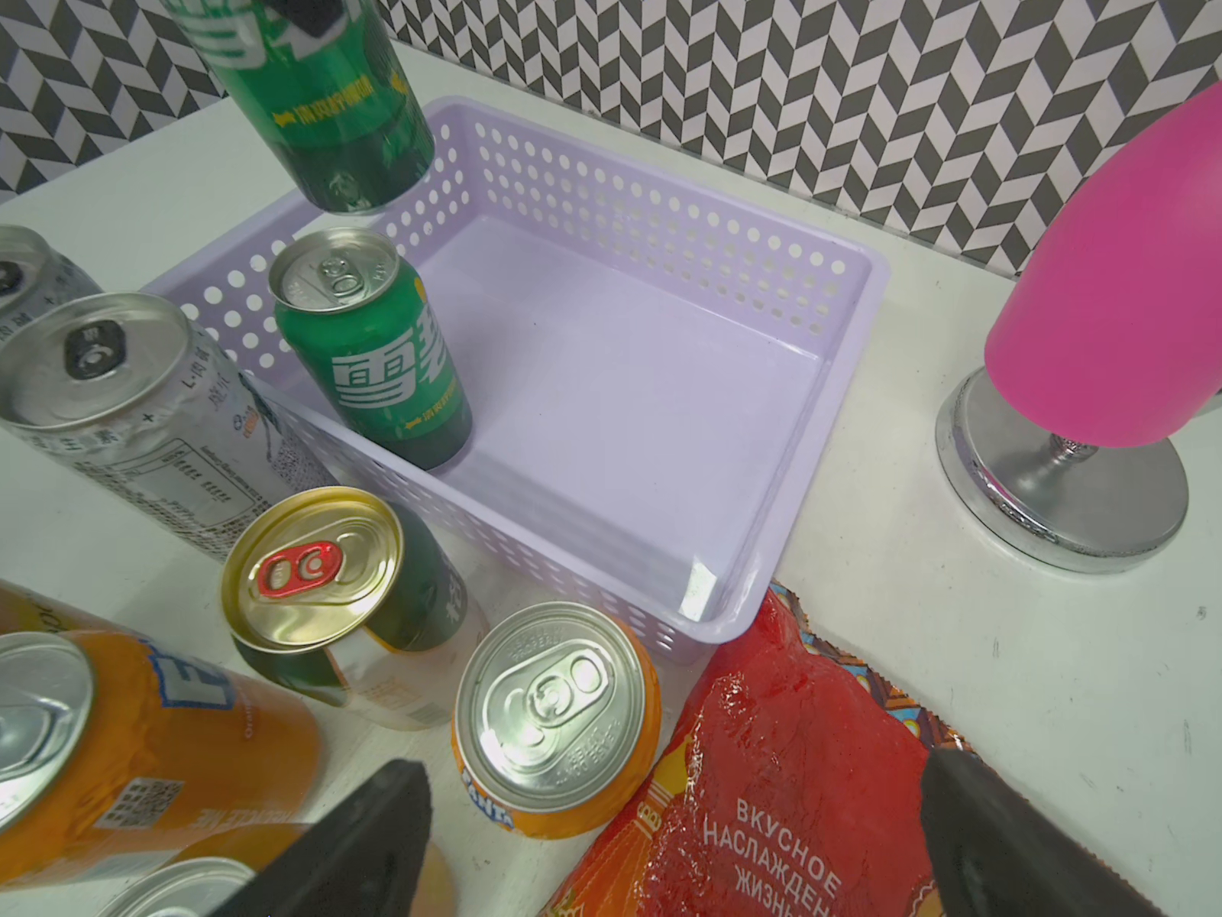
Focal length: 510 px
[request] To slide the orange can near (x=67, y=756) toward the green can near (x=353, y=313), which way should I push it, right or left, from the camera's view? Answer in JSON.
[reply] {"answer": "right"}
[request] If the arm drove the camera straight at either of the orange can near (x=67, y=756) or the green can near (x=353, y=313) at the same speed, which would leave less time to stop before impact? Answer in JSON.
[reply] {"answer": "the orange can"}
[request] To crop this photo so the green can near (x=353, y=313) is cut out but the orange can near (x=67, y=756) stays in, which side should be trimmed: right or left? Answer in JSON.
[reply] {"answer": "right"}
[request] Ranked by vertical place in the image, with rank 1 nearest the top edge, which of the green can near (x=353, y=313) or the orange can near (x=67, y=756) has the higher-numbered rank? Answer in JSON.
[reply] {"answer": "the orange can"}
